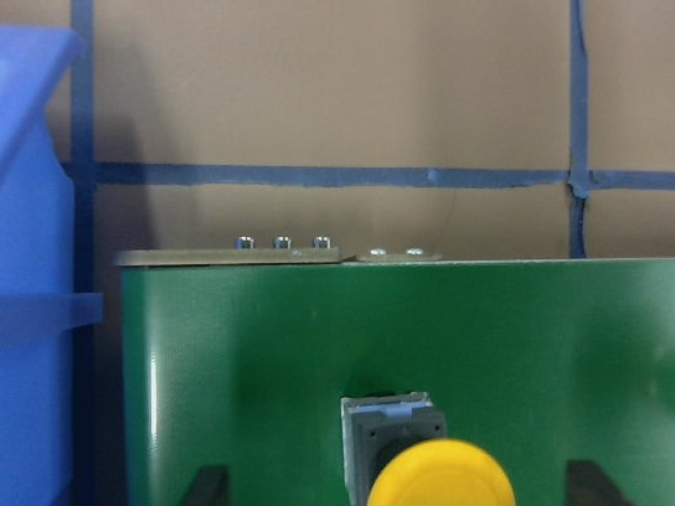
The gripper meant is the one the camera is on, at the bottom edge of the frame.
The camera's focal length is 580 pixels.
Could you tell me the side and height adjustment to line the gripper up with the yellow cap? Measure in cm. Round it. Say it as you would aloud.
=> Right: one centimetre, then down: zero centimetres
